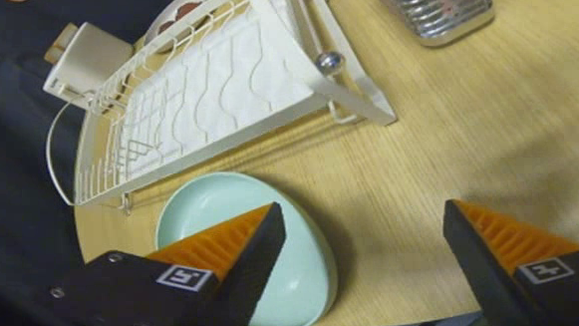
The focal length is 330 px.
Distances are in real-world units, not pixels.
The direct distance between pixel (511, 273) and pixel (485, 84) works out to 157 mm.
The direct distance between pixel (457, 180) and pixel (509, 64) works out to 98 mm.
The direct distance between pixel (142, 261) and pixel (377, 303) works out to 144 mm.
The image puts pixel (457, 180) at a depth of 174 mm.
From the lens, pixel (511, 273) is about 75 mm away.
Pixel (485, 84) is at a depth of 179 mm.
